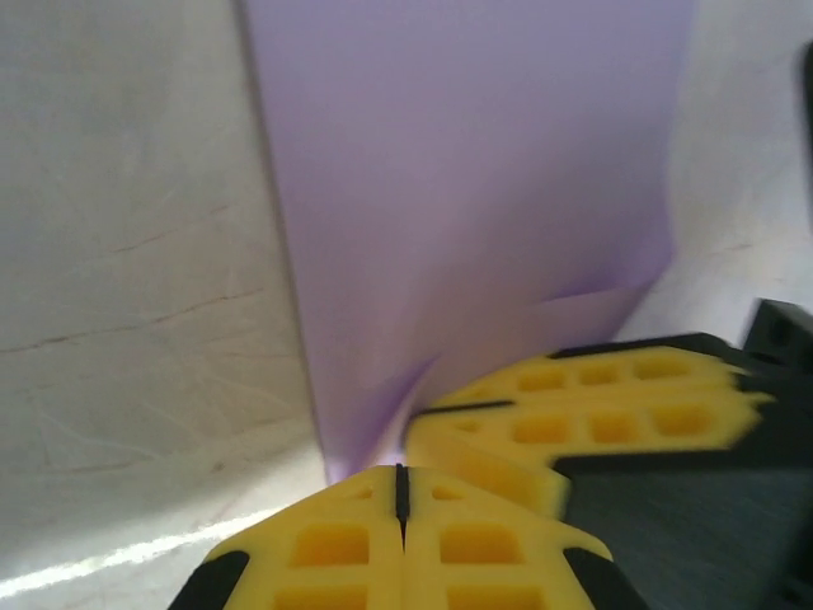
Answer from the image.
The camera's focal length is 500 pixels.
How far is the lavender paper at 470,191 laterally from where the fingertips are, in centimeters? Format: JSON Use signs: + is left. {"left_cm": -1.3}
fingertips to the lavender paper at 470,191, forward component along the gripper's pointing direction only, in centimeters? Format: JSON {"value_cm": 2.5}
